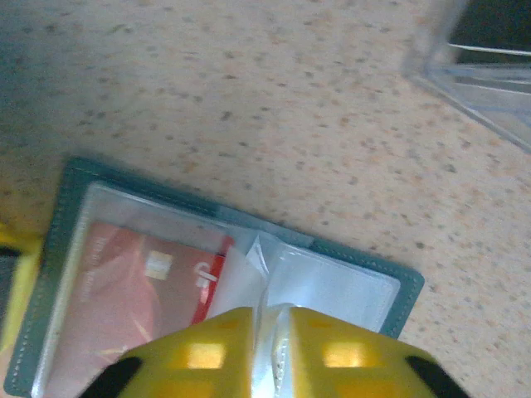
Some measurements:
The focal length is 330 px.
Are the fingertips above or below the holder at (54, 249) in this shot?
below
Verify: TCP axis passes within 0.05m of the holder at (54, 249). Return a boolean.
false
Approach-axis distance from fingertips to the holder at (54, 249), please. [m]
approx. 0.037m
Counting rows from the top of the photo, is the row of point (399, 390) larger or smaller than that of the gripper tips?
larger
